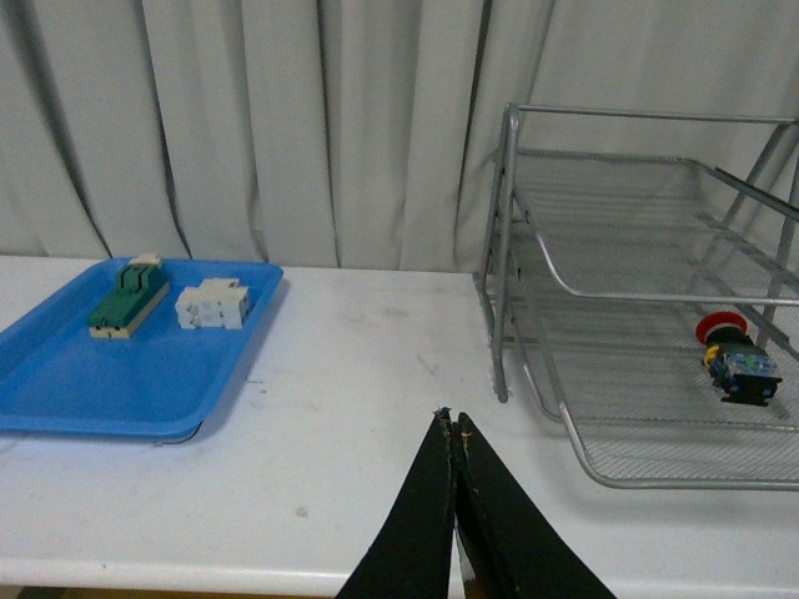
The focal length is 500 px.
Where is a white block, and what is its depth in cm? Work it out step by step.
Location: (214, 306)
Edges: (176, 302), (250, 304)
Span in the image = √((250 − 176)² + (304 − 302)²) = 74 px
Real span ≈ 8.4 cm
Depth = focal length × real span / span in the image = 500 × 8.4 / 74 = 56.8 cm
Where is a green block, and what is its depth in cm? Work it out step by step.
Location: (129, 301)
Edges: (97, 338), (160, 262)
Span in the image = √((160 − 97)² + (338 − 262)²) = 99 px
Real span ≈ 12.3 cm
Depth = focal length × real span / span in the image = 500 × 12.3 / 99 = 62.1 cm
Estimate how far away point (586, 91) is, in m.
0.590
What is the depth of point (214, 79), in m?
0.584
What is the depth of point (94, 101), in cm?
60.6
